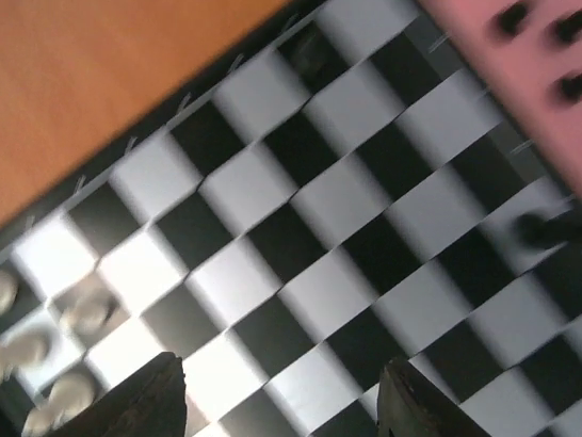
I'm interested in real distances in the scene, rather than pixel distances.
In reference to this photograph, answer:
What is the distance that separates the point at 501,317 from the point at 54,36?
26.8 centimetres

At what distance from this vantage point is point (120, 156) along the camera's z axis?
202 mm

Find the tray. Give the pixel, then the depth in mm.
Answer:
[515,78], 212 mm

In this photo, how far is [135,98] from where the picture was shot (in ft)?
0.719

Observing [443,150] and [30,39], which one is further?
[30,39]

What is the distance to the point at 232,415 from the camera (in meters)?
0.195

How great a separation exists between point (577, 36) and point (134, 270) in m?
0.247

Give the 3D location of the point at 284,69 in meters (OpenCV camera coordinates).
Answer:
(-0.003, -0.071, 0.203)

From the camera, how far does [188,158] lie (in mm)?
201

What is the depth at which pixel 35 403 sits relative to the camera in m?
0.196

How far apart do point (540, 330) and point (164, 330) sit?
17.8 centimetres

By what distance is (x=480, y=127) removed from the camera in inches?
7.88

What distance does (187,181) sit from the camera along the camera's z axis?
20.1 centimetres

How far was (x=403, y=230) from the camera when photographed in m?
0.198

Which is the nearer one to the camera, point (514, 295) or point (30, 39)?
point (514, 295)

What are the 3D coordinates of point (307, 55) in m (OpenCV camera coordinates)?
(0.008, -0.078, 0.203)

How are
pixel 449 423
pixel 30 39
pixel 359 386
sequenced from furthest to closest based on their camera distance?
pixel 30 39, pixel 359 386, pixel 449 423

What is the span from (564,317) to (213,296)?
0.166 metres
